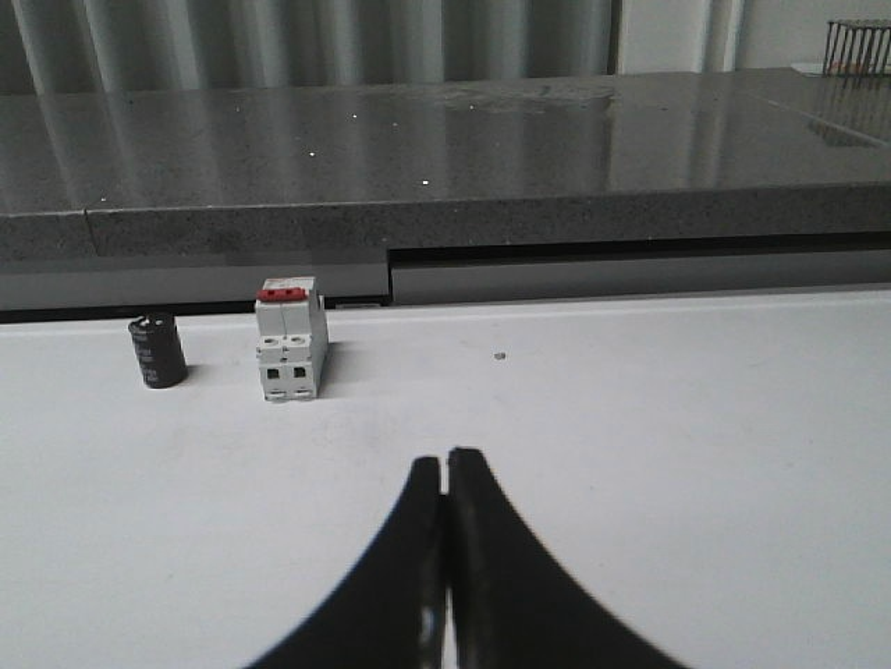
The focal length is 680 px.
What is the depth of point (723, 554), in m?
0.34
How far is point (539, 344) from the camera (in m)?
0.52
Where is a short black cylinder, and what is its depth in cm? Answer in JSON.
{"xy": [156, 337], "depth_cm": 47.0}
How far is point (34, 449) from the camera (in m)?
0.43
